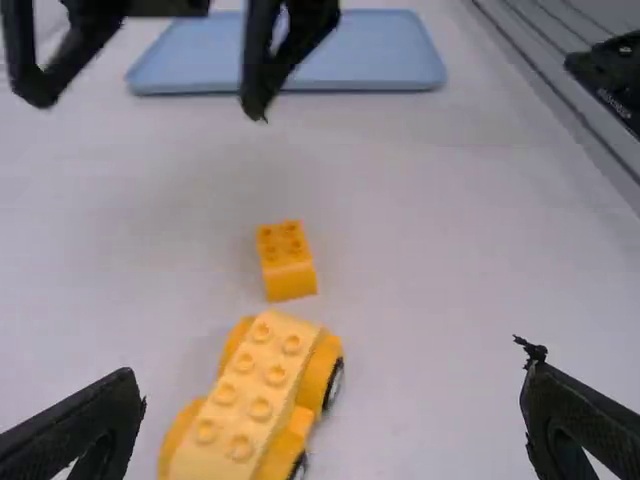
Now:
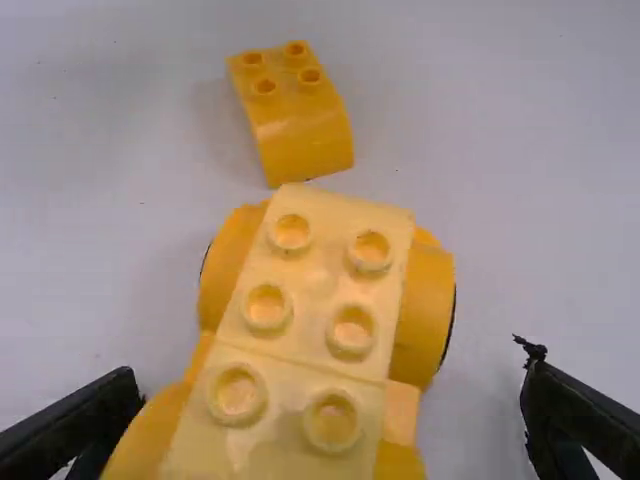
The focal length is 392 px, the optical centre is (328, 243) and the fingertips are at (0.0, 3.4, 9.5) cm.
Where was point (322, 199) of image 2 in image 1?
[279, 318]
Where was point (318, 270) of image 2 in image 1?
[269, 349]
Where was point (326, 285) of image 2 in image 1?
[271, 356]
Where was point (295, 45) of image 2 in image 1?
[291, 225]
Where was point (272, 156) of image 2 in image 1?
[271, 286]
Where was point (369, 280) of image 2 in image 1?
[289, 355]
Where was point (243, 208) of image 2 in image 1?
[246, 317]
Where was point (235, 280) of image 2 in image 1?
[234, 352]
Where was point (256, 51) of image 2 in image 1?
[269, 227]
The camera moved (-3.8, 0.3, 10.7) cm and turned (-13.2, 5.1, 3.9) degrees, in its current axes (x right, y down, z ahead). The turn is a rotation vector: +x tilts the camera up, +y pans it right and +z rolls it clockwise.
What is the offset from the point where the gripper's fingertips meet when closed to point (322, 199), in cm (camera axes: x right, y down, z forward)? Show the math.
Same point in image 1: (279, 318)
Lens distortion: small
Corrected for the turn = (279, 318) rotated by (13.2, -5.1, -3.9) degrees = (246, 232)
Parallax in x = 246 - 322 = -76 px
Pixels from centre = 246 - 328 = -82 px
Depth = (focal length * move right - pixels from centre * move ahead) / parallax = (392 * (-3.8) - (-82) * 10.7) / (-76) = (-1489.6 - (-877.4)) / (-76) = -612.2 / (-76) = 8.1 cm
Right of the camera = (x - centre x) * depth / focal length = (322 - 328) * 8.1 / 392 = -0.1 cm
Down from the camera = (y - centre y) * depth / focal length = (199 - 243) * 8.1 / 392 = -0.9 cm
From the fingertips = (right, down, depth) - fingertips = (-0.1, -0.9, 8.1) - (0.0, 3.4, 9.5) = (-0.1, -4.3, -1.4) cm
If I closed now, would that point be between the fingertips? no
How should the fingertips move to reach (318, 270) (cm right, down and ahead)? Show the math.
Same point in image 1: (269, 349)
Lens distortion: small
Corrected for the turn = (269, 349) rotated by (13.2, -5.1, -3.9) degrees = (240, 262)
Parallax in x = 240 - 318 = -78 px
Pixels from centre = 240 - 328 = -88 px
Depth = (focal length * move right - pixels from centre * move ahead) / parallax = (392 * (-3.8) - (-88) * 10.7) / (-78) = (-1489.6 - (-941.6)) / (-78) = -548 / (-78) = 7.0 cm
Right of the camera = (x - centre x) * depth / focal length = (318 - 328) * 7.0 / 392 = -0.2 cm
Down from the camera = (y - centre y) * depth / focal length = (270 - 243) * 7.0 / 392 = 0.5 cm
From the fingertips = (right, down, depth) - fingertips = (-0.2, 0.5, 7.0) - (0.0, 3.4, 9.5) = (-0.2, -2.9, -2.5) cm
If I closed now, would that point be between the fingertips? no
